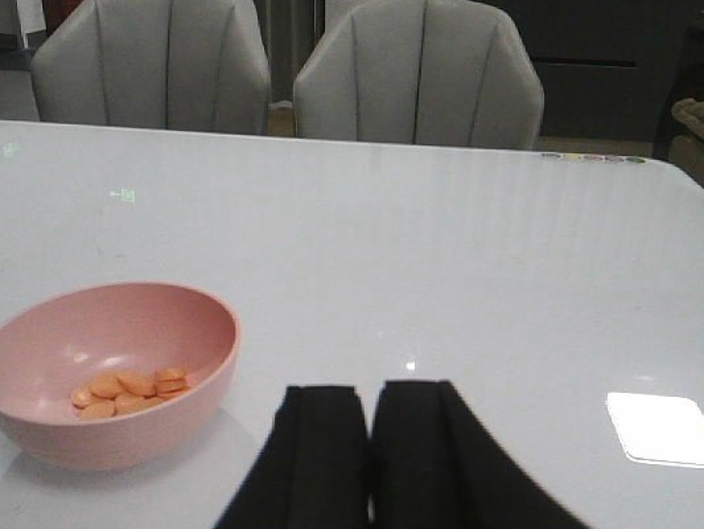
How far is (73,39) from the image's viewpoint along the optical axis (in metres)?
1.30

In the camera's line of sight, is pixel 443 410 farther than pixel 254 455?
No

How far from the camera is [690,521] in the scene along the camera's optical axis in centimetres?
33.3

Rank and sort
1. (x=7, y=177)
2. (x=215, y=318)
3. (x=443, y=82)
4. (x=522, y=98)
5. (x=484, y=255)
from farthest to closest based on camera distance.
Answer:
(x=443, y=82)
(x=522, y=98)
(x=7, y=177)
(x=484, y=255)
(x=215, y=318)

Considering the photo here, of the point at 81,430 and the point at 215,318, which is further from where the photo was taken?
the point at 215,318

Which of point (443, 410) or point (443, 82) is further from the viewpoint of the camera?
point (443, 82)

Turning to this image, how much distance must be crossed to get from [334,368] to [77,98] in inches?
44.36

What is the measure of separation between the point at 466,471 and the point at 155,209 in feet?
2.04

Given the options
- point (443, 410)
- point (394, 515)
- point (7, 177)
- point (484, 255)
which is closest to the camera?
point (394, 515)

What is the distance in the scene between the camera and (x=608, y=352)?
466mm

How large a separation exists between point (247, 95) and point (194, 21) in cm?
21.6

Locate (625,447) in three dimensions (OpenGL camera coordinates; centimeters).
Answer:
(15.8, -10.6, -38.0)

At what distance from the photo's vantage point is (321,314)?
1.634 feet

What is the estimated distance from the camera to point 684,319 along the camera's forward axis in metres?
0.51

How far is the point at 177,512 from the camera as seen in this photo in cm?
32.6

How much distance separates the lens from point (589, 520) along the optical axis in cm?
33.3

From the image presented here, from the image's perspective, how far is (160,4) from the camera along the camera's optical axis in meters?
1.36

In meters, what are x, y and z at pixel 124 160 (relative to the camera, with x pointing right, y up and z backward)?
(-0.278, 0.127, -0.799)

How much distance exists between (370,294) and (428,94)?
0.88 m

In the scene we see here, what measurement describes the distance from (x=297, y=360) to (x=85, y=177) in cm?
43.3

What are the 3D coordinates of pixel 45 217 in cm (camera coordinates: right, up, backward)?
(-30.0, 4.6, -64.1)

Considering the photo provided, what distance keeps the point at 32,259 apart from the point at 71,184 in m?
0.19

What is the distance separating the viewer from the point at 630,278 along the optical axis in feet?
1.87
